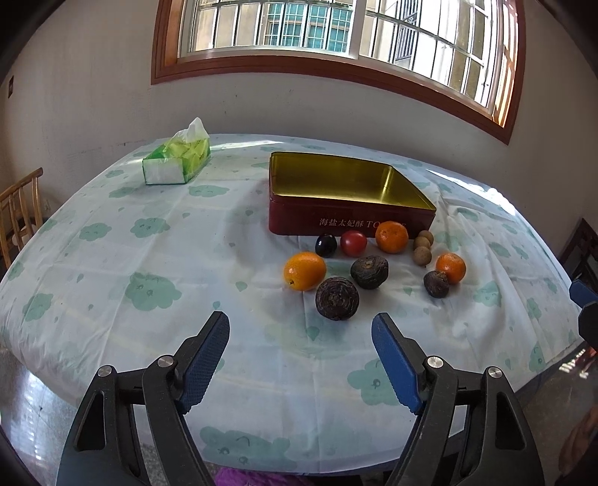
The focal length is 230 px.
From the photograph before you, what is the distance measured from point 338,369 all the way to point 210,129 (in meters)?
0.867

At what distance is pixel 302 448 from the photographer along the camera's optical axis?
112mm

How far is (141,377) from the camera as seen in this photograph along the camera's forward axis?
0.061 meters

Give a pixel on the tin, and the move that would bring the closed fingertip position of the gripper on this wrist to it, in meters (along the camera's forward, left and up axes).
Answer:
(348, 219), offset (0.141, -0.058, 0.076)

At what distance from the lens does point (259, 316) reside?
18.9cm

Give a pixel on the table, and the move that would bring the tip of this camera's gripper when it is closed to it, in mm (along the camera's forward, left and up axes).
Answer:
[150,239], offset (111, 187, 52)

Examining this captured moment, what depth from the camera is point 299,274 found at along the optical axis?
0.201m

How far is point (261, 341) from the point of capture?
0.563 feet

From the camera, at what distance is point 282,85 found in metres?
0.625

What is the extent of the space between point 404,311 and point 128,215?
1.273 ft

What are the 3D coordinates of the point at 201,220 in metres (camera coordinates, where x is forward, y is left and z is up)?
(0.282, 0.131, 0.044)

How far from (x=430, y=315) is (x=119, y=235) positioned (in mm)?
391

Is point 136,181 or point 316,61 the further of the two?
point 316,61

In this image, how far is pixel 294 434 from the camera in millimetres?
119

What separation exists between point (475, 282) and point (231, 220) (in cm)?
34.5

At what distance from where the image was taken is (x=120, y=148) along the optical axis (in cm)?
73.1

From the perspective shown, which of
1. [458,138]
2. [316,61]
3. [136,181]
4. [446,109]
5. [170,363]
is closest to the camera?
[170,363]

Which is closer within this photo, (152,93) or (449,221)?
(449,221)

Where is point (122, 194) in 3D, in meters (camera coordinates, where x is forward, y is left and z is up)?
(0.320, 0.329, 0.108)
